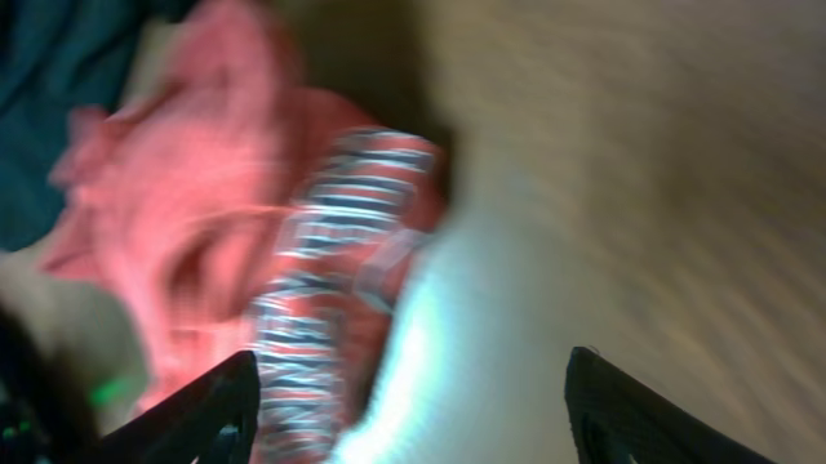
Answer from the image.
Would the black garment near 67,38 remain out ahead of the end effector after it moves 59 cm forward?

Nope

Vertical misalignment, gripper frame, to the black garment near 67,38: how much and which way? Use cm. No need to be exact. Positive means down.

-7

